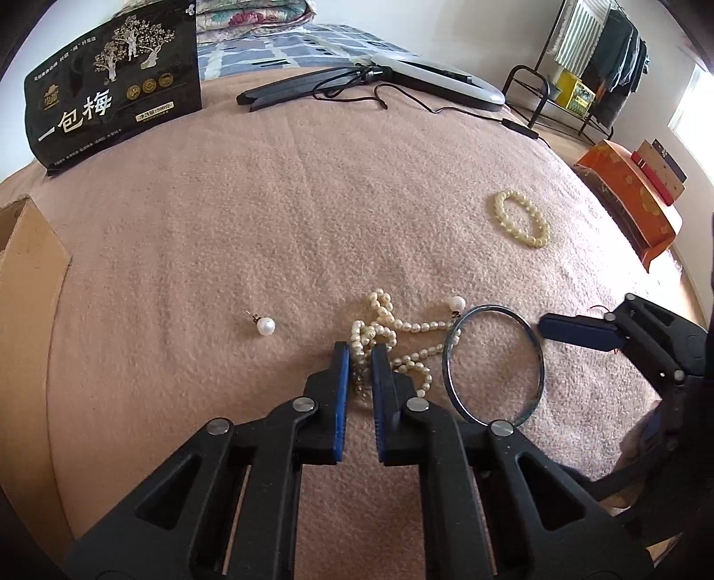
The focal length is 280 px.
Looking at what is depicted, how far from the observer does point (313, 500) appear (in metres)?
0.084

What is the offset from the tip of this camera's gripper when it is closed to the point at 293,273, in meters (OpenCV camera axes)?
(-0.032, -0.039, 0.008)

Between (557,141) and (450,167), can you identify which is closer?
(450,167)

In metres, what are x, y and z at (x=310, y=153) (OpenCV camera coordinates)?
(-0.037, -0.100, 0.197)

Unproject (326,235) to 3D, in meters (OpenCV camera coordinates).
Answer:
(-0.018, -0.026, 0.155)

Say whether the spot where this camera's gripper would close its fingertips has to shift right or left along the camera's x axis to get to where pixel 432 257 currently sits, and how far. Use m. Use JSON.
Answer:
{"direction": "right", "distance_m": 0.045}

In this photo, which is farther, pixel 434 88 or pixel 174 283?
pixel 434 88

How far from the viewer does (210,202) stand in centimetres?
15.6

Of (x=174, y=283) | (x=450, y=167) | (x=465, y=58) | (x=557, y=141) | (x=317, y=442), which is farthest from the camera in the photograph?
(x=557, y=141)

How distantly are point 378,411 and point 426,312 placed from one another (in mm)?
69

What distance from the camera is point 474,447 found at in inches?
2.53

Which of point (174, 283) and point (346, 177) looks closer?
point (174, 283)

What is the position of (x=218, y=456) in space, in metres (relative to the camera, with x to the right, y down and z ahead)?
(-0.036, 0.046, 0.054)

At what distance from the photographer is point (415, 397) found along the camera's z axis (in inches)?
3.23

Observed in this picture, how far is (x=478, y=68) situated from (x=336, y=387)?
2.143 meters

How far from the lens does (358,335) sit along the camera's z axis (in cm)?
12.1

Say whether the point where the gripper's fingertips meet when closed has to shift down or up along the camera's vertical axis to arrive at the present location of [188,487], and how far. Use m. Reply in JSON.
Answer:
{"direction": "down", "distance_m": 0.021}

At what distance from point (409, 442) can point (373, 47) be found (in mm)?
889

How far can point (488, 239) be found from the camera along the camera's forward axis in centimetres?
17.6

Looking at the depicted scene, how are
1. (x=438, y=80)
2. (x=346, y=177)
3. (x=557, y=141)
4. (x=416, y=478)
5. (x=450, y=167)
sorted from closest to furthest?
(x=416, y=478)
(x=346, y=177)
(x=450, y=167)
(x=438, y=80)
(x=557, y=141)

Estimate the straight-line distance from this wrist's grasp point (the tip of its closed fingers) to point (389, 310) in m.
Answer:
0.026

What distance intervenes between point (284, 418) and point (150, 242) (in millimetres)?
139

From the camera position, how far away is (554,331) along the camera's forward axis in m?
0.133

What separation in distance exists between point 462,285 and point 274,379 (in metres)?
0.112

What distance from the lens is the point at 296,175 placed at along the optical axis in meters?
0.180

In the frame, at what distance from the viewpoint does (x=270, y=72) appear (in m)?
0.296
